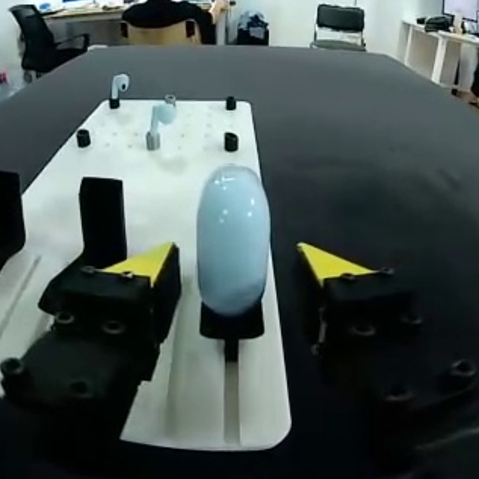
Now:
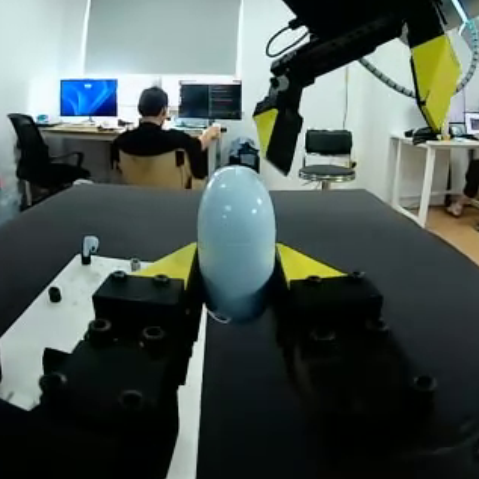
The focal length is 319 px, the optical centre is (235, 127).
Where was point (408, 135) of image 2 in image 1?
[420, 22]
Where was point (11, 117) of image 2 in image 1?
[13, 10]
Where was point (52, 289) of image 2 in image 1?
[80, 133]
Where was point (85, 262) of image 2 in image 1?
[113, 106]
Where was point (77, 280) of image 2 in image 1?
[108, 124]
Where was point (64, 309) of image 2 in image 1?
[95, 150]
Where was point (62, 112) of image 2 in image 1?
out of view
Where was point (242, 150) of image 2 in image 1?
[251, 23]
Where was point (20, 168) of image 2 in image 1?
[25, 60]
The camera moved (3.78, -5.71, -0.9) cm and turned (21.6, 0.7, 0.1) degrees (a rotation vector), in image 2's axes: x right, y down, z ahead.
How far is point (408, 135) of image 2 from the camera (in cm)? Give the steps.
Same point in image 1: (420, 22)
Lens distortion: too large to triangulate
Depth by eye: about 228.2 cm
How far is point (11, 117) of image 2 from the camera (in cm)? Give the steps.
Same point in image 1: (13, 10)
Lens distortion: too large to triangulate
Depth by eye: about 181.5 cm
